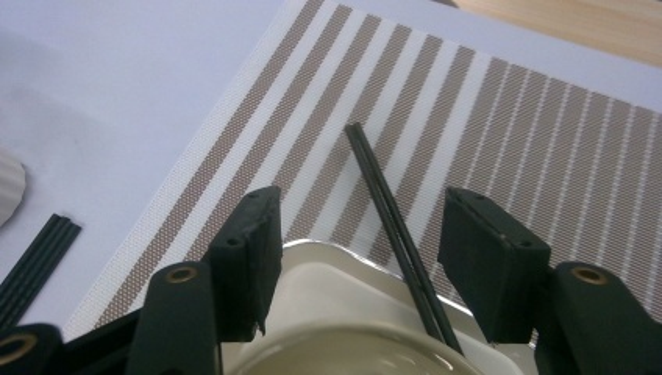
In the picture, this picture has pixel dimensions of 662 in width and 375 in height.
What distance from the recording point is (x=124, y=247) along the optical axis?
190 millimetres

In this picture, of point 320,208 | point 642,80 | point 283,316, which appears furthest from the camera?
point 642,80

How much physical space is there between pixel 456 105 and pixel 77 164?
0.786 feet

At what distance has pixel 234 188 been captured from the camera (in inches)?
7.86

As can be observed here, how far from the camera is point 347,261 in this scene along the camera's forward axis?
17.8 centimetres

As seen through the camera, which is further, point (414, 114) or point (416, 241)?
point (414, 114)

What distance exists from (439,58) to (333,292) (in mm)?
165

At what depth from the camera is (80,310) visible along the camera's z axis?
7.09 inches

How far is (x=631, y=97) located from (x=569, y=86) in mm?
37

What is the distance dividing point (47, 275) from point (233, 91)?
14.9cm

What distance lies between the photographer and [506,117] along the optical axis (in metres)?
0.208

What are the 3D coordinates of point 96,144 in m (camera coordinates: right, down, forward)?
(-0.149, -0.027, 0.214)

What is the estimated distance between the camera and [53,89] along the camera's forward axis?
0.229 m

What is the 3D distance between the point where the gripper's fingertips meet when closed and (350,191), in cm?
8.4

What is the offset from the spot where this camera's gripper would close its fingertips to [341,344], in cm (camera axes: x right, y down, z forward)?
(-0.5, 4.6, 0.0)

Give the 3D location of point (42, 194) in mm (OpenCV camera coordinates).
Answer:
(-174, 4, 203)

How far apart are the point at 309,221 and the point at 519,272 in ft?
0.433

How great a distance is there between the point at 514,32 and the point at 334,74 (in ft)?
0.417

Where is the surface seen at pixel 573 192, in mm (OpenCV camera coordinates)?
(138, 3, 191)

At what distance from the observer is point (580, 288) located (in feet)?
0.203

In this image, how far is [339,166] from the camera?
202mm

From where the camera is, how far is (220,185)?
0.201 m

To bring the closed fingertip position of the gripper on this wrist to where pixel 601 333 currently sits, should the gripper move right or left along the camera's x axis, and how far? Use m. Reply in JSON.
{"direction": "right", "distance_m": 0.034}

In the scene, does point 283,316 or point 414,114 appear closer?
point 283,316

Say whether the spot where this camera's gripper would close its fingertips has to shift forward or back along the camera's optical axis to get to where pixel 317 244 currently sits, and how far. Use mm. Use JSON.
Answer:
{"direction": "forward", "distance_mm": 70}

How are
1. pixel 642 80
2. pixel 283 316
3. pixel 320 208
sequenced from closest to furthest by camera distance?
1. pixel 283 316
2. pixel 320 208
3. pixel 642 80
